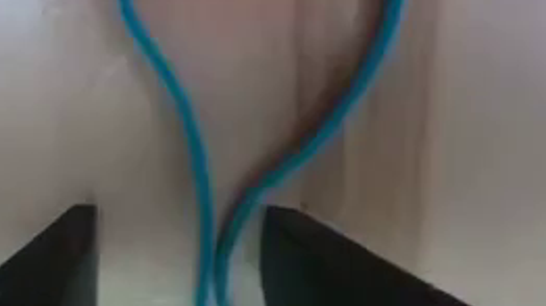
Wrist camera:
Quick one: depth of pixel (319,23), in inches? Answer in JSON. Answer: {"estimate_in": 3.7}
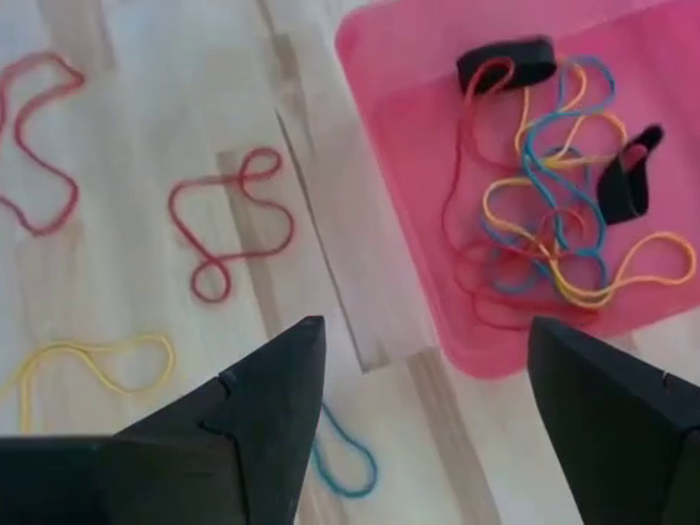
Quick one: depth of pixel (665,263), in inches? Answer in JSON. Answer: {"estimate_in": 9.9}
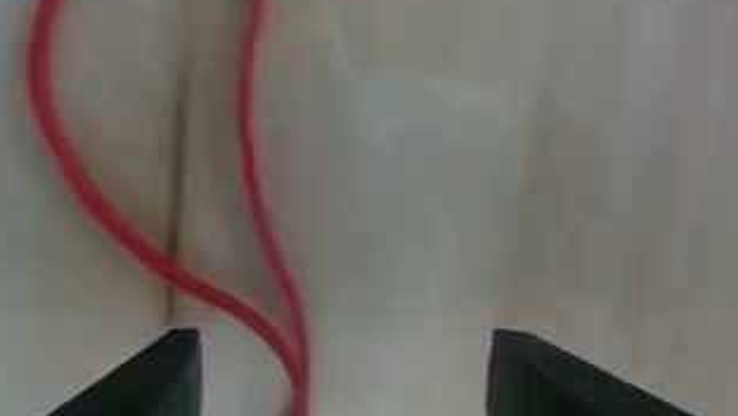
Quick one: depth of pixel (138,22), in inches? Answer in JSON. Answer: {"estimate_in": 4.3}
